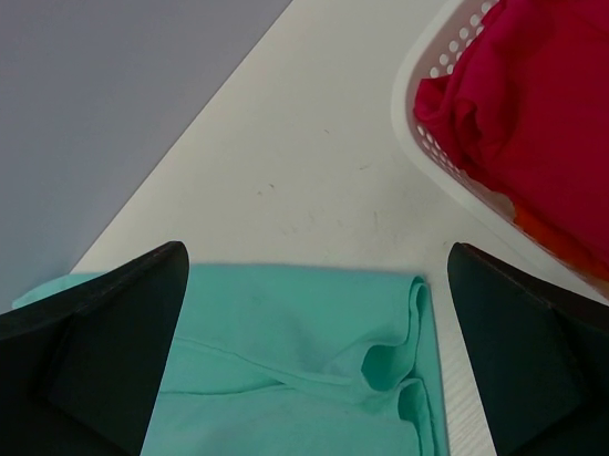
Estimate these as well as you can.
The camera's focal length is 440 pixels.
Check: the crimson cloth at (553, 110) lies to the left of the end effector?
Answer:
no
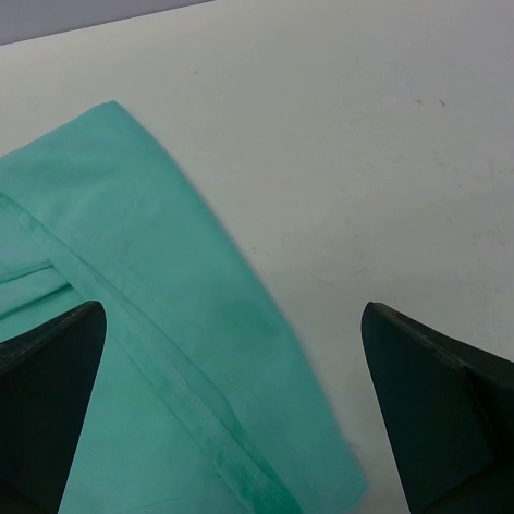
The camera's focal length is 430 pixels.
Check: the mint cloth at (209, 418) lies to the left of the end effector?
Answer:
yes
